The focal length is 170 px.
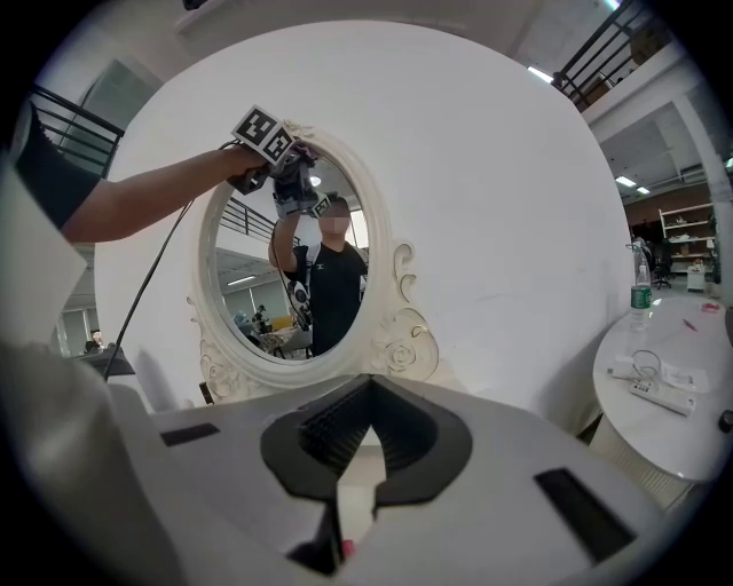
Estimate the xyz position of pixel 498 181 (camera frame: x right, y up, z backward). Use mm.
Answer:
(327, 281, -338)

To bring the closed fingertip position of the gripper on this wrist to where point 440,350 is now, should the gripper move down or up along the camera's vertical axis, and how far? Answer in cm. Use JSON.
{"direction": "down", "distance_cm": 7.6}

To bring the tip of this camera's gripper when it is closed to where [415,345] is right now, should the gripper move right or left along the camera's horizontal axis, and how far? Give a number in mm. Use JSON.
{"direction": "right", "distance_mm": 100}

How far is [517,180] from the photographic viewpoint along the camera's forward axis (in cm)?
33.9

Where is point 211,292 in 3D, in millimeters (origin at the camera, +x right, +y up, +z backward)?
(-428, -3, -371)

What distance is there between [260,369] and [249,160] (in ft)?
1.460

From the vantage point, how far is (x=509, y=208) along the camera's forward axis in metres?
0.343

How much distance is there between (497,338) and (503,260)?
19.1cm

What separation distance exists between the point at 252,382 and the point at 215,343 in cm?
13.9

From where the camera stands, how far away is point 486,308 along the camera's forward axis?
36.0cm

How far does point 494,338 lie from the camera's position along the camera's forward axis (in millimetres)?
367

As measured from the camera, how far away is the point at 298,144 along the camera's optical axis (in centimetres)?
31.7

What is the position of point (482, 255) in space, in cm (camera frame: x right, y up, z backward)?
(25.4, 8.1, -34.9)

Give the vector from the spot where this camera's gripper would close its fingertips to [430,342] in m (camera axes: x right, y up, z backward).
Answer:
(0.131, -0.054, -0.236)

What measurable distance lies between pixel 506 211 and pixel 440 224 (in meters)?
0.199

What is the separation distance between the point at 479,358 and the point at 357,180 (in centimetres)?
49.8

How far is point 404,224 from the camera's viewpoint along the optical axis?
13.28 inches

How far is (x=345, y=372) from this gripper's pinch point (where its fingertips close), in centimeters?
27.5

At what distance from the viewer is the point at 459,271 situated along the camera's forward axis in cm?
35.0

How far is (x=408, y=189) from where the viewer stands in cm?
33.4

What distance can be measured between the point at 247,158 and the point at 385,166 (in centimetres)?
27.7

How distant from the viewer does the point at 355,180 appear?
32.7 centimetres
